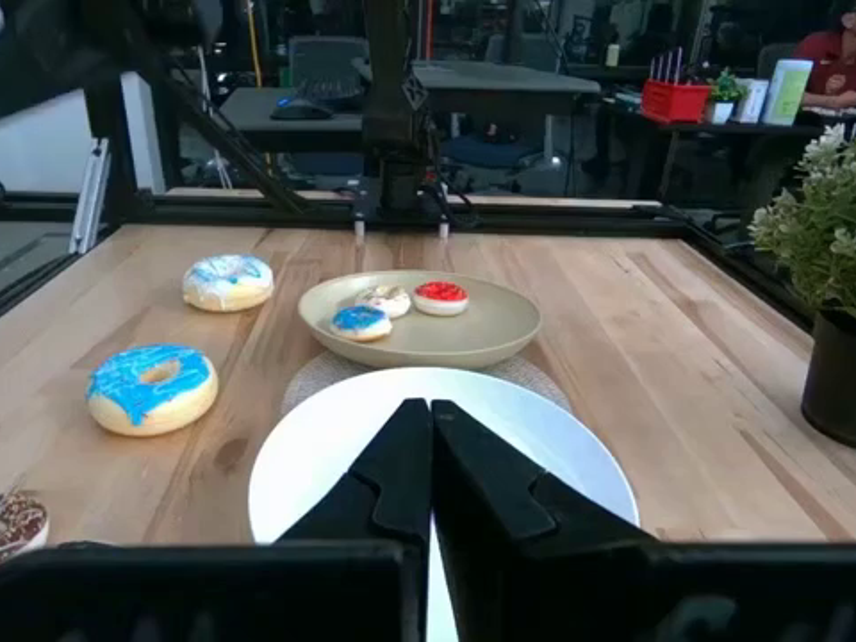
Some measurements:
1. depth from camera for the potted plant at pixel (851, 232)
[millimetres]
320 mm
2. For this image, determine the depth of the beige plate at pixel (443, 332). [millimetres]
483 mm
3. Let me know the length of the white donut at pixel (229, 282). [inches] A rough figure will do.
3 in
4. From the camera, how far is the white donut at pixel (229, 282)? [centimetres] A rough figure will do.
53 cm
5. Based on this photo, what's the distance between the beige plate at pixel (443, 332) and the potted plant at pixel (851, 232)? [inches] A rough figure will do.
11 in
